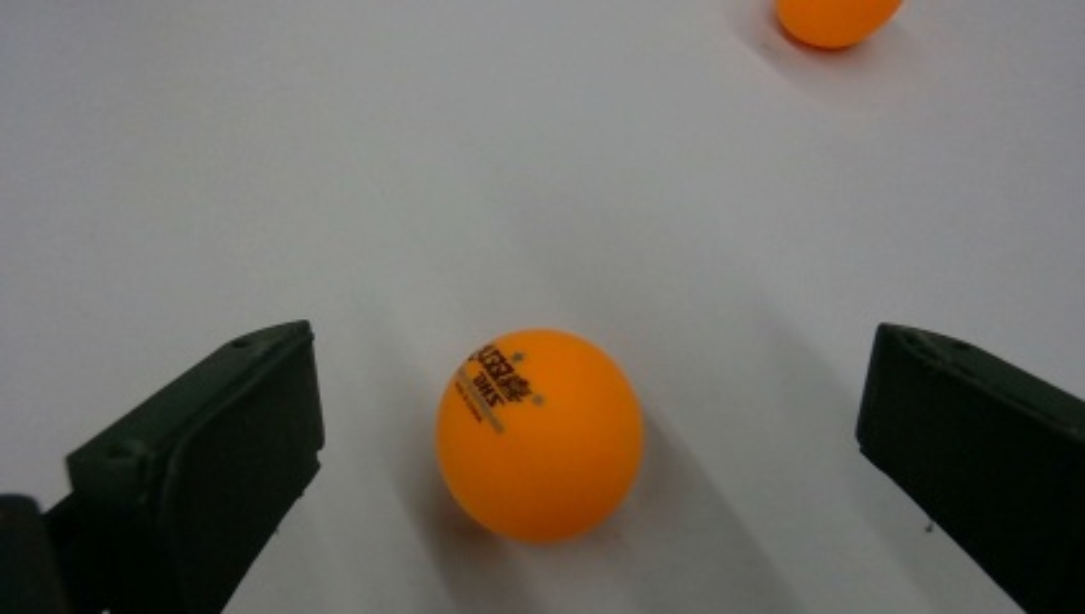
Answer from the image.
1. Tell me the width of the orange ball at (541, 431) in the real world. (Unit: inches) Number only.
1.4
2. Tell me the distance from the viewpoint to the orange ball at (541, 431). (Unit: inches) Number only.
3.5
